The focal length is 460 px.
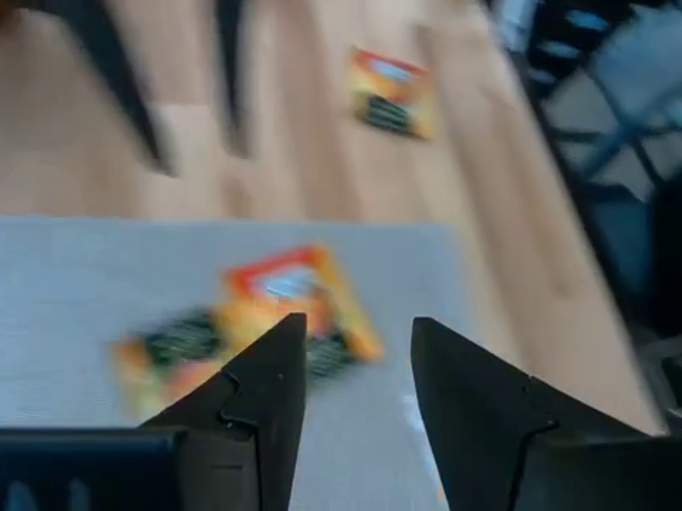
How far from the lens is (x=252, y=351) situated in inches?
3.23

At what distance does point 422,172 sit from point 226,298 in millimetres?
175

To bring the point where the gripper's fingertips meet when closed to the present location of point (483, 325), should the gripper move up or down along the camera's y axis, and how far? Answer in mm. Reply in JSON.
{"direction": "down", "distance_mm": 25}

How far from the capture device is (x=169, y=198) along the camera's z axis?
0.27m

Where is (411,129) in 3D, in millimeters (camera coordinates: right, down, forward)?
(54, -98, 360)

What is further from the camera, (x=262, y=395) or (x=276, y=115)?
(x=276, y=115)

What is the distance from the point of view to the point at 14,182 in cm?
24.8

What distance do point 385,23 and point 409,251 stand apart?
23.0cm

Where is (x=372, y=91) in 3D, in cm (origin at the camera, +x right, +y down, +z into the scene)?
(2.5, -12.9, 36.5)

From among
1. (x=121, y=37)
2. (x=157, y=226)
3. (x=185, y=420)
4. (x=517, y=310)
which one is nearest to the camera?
(x=185, y=420)

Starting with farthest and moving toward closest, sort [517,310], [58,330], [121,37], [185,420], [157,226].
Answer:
1. [517,310]
2. [157,226]
3. [58,330]
4. [121,37]
5. [185,420]

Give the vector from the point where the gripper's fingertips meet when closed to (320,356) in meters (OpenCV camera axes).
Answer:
(-0.018, 0.036, 0.146)

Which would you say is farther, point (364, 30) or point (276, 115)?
point (364, 30)

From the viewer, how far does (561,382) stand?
298mm

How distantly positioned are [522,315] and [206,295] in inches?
8.10

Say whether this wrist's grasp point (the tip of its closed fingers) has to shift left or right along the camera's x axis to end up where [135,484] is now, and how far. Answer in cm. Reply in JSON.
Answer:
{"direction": "left", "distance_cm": 2.3}

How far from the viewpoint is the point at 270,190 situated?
0.970 feet

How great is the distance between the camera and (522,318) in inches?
12.27

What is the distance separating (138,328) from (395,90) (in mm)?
267

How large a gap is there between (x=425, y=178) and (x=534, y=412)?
0.29 meters

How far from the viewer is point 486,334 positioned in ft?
0.97

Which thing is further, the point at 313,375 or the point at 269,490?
the point at 313,375

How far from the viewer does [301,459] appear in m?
0.23

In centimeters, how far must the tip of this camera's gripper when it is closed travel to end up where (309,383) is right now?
14.9

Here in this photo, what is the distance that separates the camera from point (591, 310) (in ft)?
1.10

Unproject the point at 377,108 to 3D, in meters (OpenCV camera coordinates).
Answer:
(0.028, -0.113, 0.356)

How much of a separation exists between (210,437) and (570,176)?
1.409 feet
